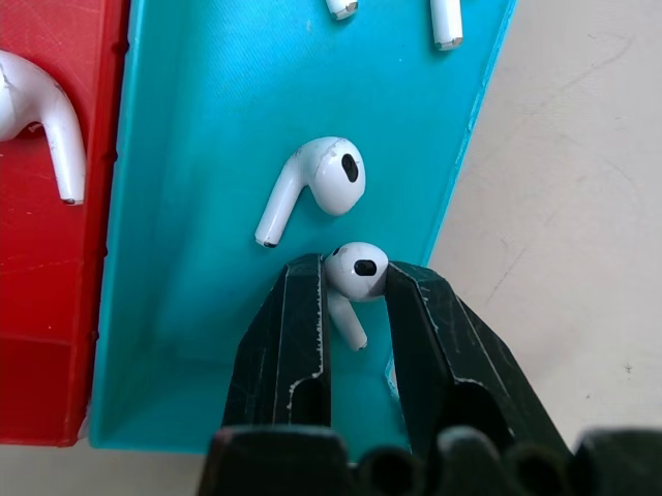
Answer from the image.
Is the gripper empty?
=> No, it has an earbud between its fingers.
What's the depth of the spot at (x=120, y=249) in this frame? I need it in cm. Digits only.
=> 7.1
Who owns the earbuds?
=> Can't tell from the photo.
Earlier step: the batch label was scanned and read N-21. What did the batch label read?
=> N-21
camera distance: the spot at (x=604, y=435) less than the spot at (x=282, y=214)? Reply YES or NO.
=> YES.
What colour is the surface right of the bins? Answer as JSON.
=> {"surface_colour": "light beige-grey"}
